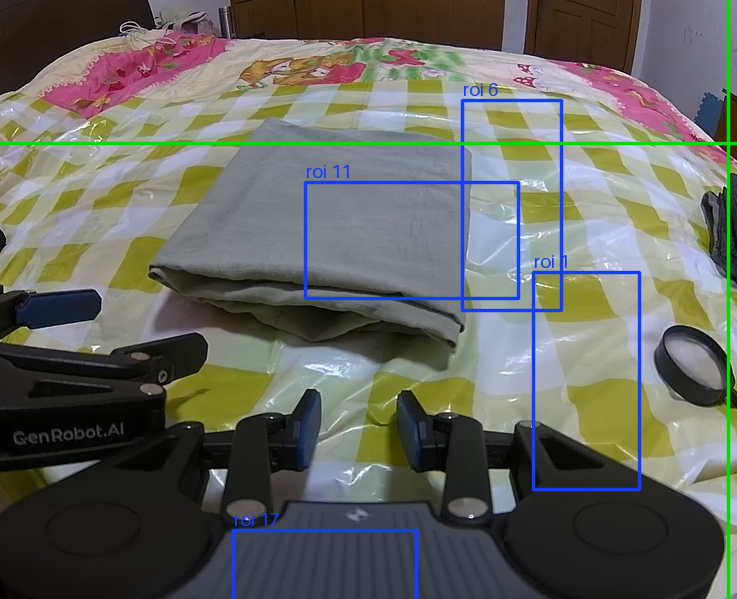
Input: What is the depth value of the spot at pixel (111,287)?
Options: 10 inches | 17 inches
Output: 10 inches
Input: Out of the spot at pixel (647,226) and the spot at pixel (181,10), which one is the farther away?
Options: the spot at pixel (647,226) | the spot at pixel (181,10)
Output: the spot at pixel (181,10)
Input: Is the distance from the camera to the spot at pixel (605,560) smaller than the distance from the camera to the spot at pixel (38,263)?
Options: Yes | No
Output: Yes
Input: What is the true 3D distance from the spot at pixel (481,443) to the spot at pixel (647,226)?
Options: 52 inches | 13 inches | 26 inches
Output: 13 inches
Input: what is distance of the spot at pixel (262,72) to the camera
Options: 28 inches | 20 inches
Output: 28 inches
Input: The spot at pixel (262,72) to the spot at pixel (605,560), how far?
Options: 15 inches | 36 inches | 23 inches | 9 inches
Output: 36 inches
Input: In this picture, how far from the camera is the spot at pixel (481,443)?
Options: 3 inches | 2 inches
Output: 3 inches
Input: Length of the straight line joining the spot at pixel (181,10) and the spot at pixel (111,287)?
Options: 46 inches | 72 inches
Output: 72 inches
